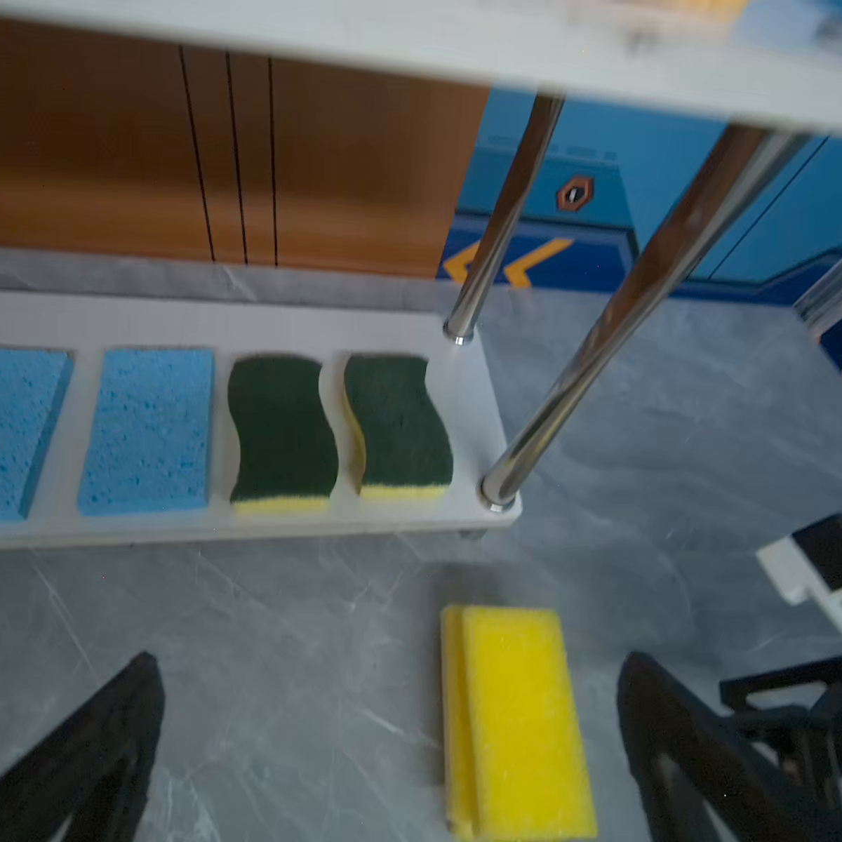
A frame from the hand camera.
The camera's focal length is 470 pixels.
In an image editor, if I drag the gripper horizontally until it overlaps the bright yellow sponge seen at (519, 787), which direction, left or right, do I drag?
right
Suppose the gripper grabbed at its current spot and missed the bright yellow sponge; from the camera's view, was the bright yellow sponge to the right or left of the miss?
right
